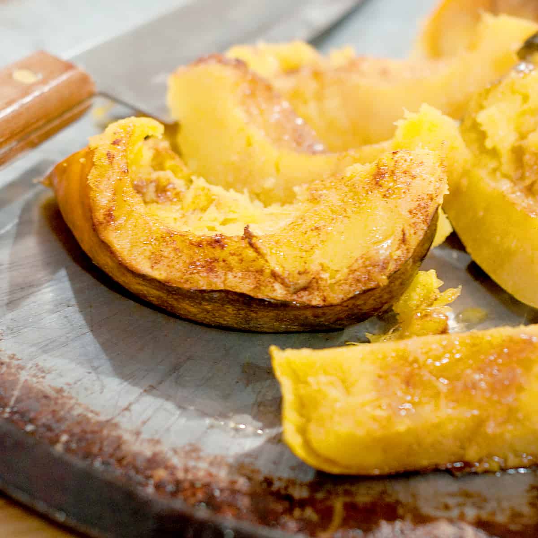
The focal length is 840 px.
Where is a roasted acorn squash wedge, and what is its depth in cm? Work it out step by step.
Location: (250, 236)
Edges: (62, 212), (425, 252)
Span in pixels = √((425 − 62)² + (252 − 212)²) = 365 px
True span ≈ 10.8 cm
Distance = focal length × true span / span in pixels = 840 × 10.8 / 365 = 24.9 cm
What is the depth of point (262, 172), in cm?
29.0
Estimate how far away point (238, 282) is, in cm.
23.8
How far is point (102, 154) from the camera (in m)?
0.26
